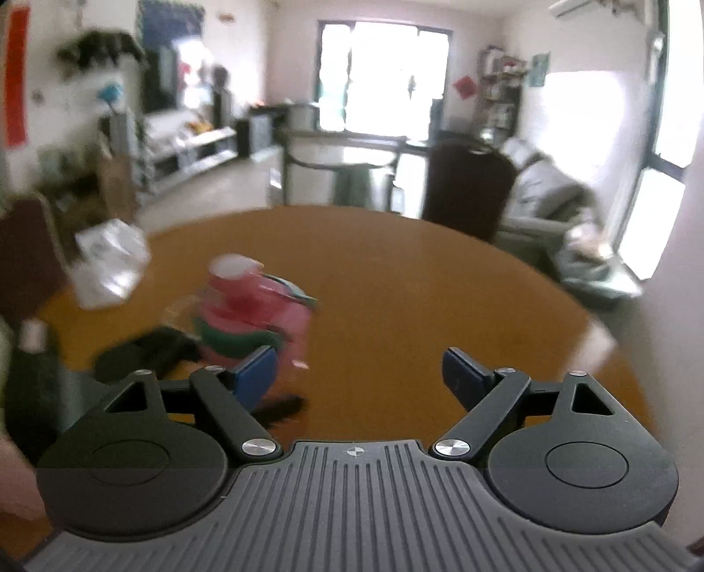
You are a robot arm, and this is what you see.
How far does the surface at [568, 88] lie from the point of view of this shot?
1.94 m

Which one is closer to the lens, the surface at [323, 327] or the surface at [587, 210], in this image?
the surface at [323, 327]

From the viewpoint of this shot, is the surface at [351, 97] under 1.9 m away? Reply YES or NO.
NO

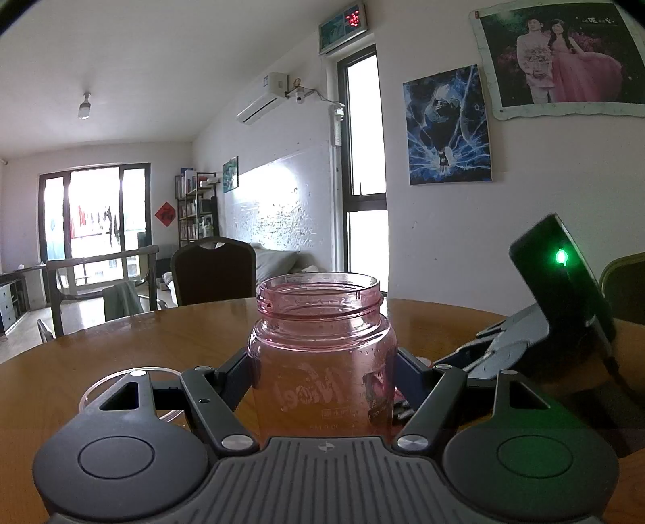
How far does the surface at [232, 384] lie from the point of view of this shot?
0.11 m

Which one is closer to the lens, the surface at [338, 425] or the surface at [213, 152], in this image?
the surface at [338, 425]

From the viewpoint of this shot, is the surface at [534, 170] under 2 m away? Reply YES or NO.
YES

